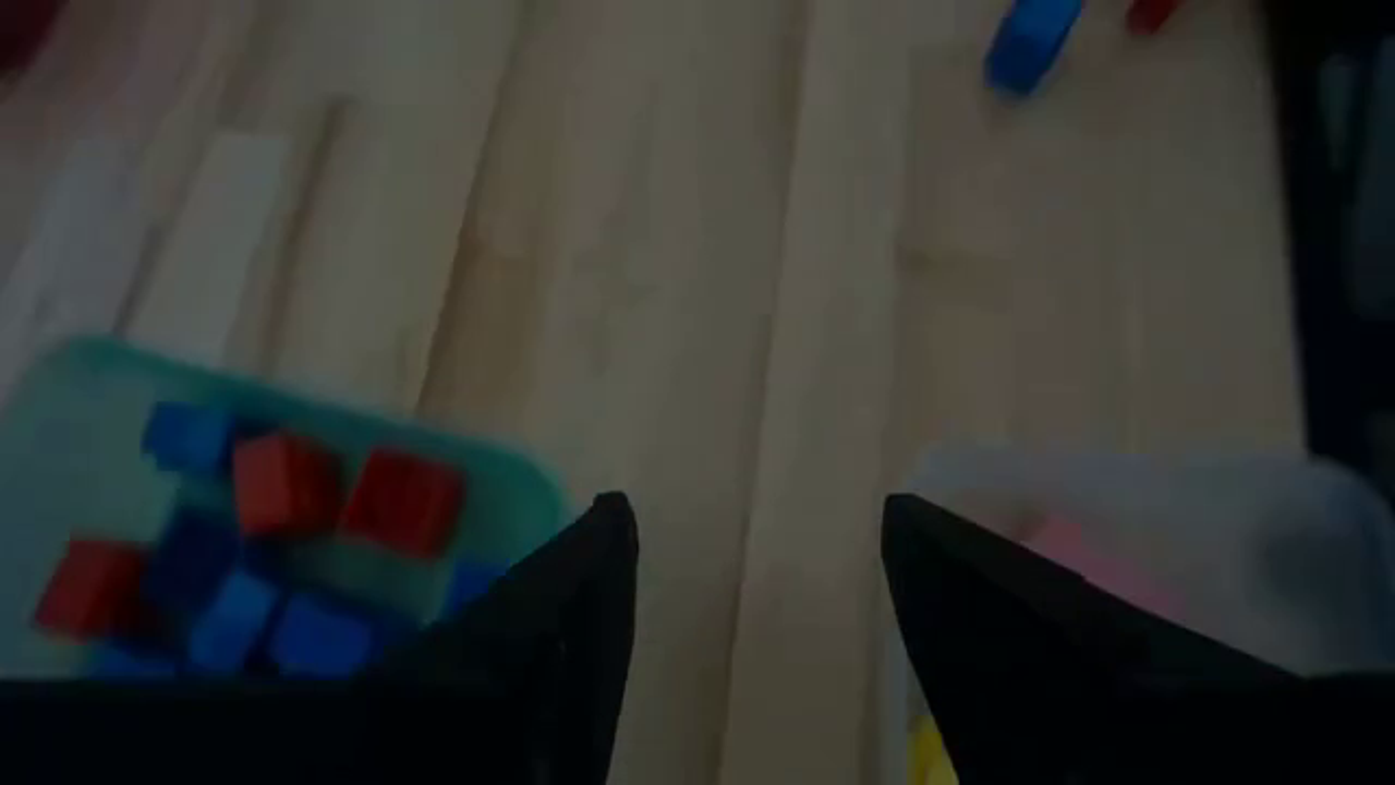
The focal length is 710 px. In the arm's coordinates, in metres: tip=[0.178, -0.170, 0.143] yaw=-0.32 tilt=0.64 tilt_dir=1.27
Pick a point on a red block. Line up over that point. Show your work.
Red block: at (408, 491)
Where the gripper would land: (739, 572)
Error right in the picture ≈ -0.118 m
Error up in the picture ≈ 0.027 m
Picture right, in the arm's axes = (cos(yaw), sin(yaw)) = (cos(-0.32), sin(-0.32)) = (0.949, -0.315)
Picture up, in the arm's axes = (-sin(yaw), cos(yaw)) = (0.315, 0.949)
Move = error right × picture right + error up × picture up = -0.118 × (0.949, -0.315) + 0.027 × (0.315, 0.949) = (-0.103, 0.063) m
Goal = tip + move = (0.178, -0.170) + (-0.103, 0.063) = (0.075, -0.107) m
Distance to move = √((-0.103)² + 0.063²) = 0.121 m
Already lined up (within 0.02 m)? 0.121 ≥ 0.02, so no
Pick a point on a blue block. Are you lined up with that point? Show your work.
Blue block: at (1034, 31)
Where the gripper would land: (739, 572)
Error right in the picture ≈ 0.119 m
Error up in the picture ≈ 0.205 m
Picture right, in the arm's axes = (cos(yaw), sin(yaw)) = (cos(-0.32), sin(-0.32)) = (0.949, -0.315)
Picture up, in the arm's axes = (-sin(yaw), cos(yaw)) = (0.315, 0.949)
Move = error right × picture right + error up × picture up = 0.119 × (0.949, -0.315) + 0.205 × (0.315, 0.949) = (0.178, 0.157) m
Goal = tip + move = (0.178, -0.170) + (0.178, 0.157) = (0.356, -0.013) m
Distance to move = √(0.178² + 0.157²) = 0.237 m
Lined up (within 0.02 m)? 0.237 ≥ 0.02, so no
